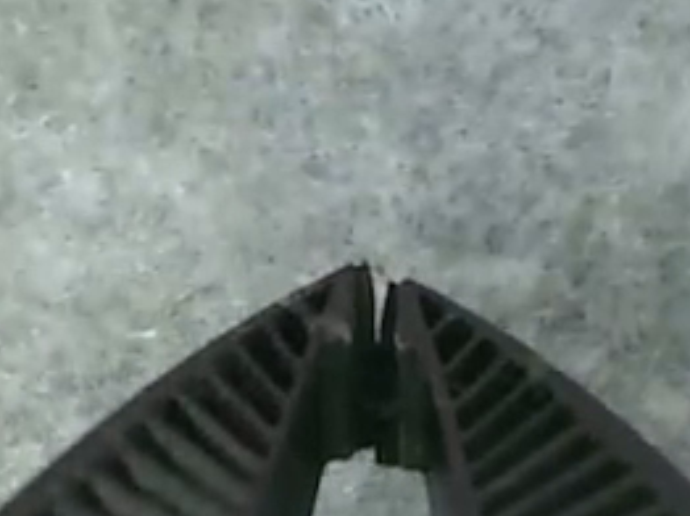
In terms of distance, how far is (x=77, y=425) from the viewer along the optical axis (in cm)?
14.8

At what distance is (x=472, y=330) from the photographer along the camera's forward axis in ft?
0.393

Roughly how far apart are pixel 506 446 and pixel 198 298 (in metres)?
0.051

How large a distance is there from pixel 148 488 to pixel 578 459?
0.119 feet

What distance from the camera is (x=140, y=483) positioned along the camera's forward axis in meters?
0.102

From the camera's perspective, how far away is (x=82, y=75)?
0.147 metres

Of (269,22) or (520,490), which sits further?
(269,22)

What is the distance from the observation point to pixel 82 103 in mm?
147

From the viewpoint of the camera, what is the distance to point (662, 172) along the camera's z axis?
141mm

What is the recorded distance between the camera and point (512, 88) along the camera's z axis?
142 mm

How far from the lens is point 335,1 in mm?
145

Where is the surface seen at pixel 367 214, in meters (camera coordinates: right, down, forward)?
(0.003, -0.005, 0.144)

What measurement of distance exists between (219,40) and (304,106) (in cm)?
1.3

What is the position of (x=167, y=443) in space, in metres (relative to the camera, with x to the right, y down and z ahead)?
(-0.015, 0.016, 0.106)

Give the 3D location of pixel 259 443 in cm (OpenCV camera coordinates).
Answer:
(-0.7, 1.6, 10.8)

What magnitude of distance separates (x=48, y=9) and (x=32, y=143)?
0.017 metres

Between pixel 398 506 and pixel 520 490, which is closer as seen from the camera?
pixel 520 490

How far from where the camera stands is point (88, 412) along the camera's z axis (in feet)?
0.485

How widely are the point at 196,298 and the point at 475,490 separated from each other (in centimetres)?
5.4
